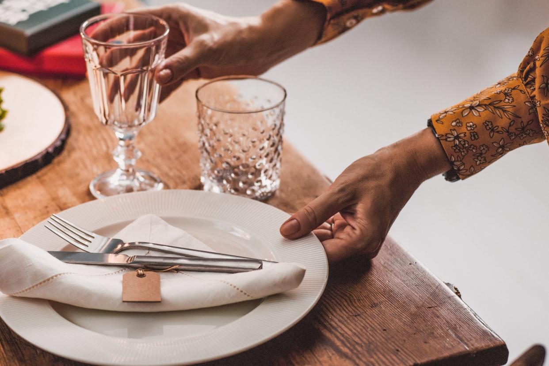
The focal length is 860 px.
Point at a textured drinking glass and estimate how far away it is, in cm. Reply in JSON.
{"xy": [124, 91], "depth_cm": 80.7}
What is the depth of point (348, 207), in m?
0.752
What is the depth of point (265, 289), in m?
0.647
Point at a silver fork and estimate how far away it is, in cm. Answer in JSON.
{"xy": [118, 245], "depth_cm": 69.4}
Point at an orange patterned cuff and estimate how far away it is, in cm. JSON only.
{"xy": [487, 125], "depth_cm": 76.9}
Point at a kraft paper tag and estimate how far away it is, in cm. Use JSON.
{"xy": [141, 287], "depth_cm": 64.7}
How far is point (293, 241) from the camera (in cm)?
72.5
